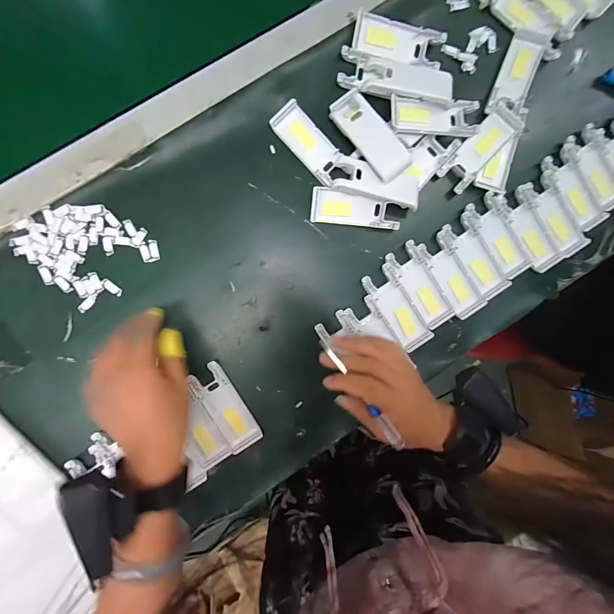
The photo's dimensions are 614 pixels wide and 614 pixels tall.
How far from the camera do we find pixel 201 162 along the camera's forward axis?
35.5 cm

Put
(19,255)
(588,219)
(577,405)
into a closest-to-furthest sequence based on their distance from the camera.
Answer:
(19,255) → (588,219) → (577,405)

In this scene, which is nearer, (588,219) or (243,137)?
(243,137)

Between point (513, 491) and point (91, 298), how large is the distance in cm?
56.8

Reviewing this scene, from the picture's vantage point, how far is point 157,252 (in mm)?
363

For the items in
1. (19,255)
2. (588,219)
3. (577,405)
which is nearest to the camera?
(19,255)

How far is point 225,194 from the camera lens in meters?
0.366

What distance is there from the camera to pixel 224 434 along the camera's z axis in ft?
1.209

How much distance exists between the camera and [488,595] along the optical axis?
23.2 cm

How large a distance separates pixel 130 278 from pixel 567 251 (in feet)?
1.732

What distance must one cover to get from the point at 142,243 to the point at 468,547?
43.4 centimetres

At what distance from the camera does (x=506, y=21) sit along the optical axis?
382 mm

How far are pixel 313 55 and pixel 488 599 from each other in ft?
1.724

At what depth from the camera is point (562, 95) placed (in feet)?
1.336

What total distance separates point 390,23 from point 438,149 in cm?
14.6

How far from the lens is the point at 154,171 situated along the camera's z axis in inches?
13.81

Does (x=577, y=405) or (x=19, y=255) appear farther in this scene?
(x=577, y=405)

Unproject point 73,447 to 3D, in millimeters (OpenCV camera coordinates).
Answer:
(-265, 159, 361)

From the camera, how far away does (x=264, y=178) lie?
369 mm

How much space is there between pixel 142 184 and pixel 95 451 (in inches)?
11.79

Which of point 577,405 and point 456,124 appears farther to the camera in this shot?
point 577,405

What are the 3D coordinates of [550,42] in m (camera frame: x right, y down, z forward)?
(0.292, -0.318, 0.381)

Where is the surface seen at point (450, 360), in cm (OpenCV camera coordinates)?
(17.9, 6.7, 39.7)
